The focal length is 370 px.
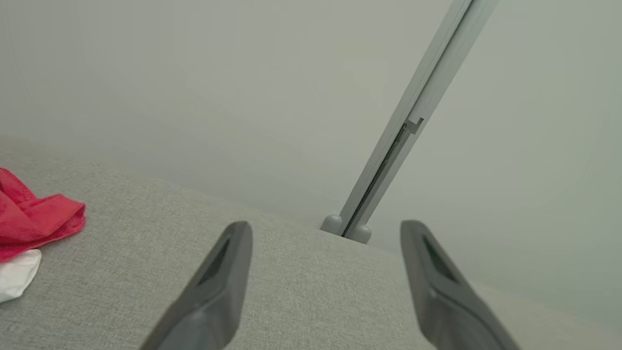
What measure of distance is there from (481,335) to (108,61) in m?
0.75

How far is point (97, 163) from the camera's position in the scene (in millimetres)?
425

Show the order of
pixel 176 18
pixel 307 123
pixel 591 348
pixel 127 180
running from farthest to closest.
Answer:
pixel 307 123 > pixel 176 18 > pixel 591 348 > pixel 127 180

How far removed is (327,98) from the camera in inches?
28.20

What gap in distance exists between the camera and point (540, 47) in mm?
686

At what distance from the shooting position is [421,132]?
0.75m

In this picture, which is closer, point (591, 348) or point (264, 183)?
point (591, 348)

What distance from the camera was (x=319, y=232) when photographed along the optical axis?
47.2 cm

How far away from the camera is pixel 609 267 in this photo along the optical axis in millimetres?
904

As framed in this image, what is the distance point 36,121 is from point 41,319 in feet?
2.05

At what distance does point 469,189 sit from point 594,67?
13.08 inches

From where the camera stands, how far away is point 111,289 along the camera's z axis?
0.26m

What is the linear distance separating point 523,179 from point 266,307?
715 mm

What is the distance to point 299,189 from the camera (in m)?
0.79

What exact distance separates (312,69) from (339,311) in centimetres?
48.0

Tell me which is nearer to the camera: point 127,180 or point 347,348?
point 347,348

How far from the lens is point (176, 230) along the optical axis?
354mm

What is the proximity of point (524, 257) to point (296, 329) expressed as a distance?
0.81 m

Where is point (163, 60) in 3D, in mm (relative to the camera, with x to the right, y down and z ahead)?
(-253, -196, 679)

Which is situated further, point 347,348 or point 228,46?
point 228,46

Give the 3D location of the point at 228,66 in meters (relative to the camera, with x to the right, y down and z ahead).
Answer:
(-0.144, -0.190, 0.686)

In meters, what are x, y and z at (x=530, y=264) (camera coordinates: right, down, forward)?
(0.555, 0.224, 0.892)

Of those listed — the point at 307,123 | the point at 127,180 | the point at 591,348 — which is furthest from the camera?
the point at 307,123
